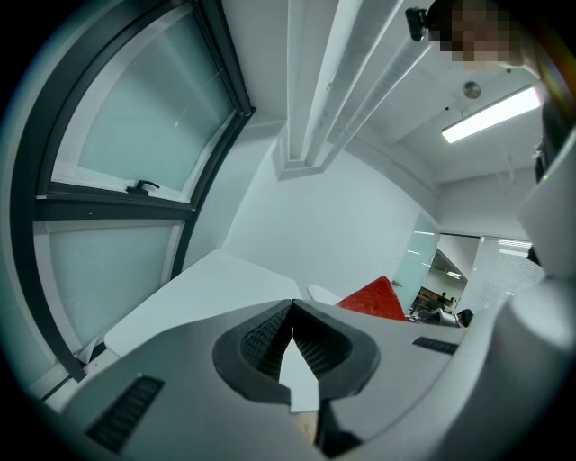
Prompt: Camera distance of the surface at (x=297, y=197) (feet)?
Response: 6.0 ft

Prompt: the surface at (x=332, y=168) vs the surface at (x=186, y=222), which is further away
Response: the surface at (x=332, y=168)

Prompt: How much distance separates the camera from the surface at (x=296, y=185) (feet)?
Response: 6.0 ft

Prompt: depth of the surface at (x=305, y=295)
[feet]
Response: 6.2 ft

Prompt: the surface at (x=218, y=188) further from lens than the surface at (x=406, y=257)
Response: nope

